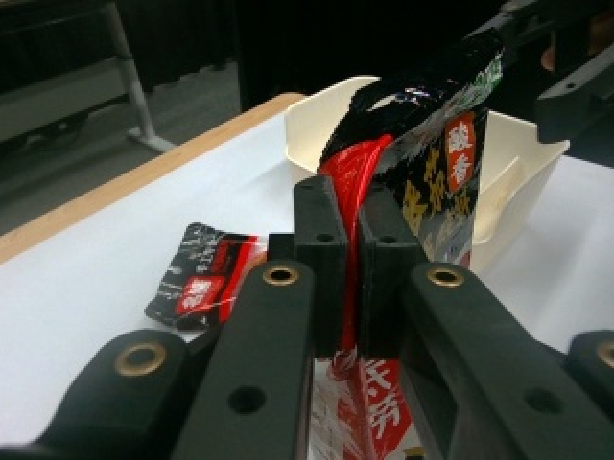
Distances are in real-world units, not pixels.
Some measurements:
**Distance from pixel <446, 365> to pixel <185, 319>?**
As the crow flies, pixel <185, 319> to pixel <446, 365> is 11.2 inches.

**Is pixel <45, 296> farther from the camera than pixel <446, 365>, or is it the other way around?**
Out of pixel <45, 296> and pixel <446, 365>, the one further from the camera is pixel <45, 296>.

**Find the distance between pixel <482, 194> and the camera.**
The range from the camera to pixel <482, 194> is 13.9 inches.

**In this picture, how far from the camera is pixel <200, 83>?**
The image puts pixel <200, 83> at a depth of 98.5 inches.

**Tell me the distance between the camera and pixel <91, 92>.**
The distance between the camera and pixel <91, 92> comes out to 66.3 inches.

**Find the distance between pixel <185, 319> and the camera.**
The camera sees pixel <185, 319> at a depth of 12.5 inches.

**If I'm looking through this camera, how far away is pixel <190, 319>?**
The camera sees pixel <190, 319> at a depth of 12.5 inches.

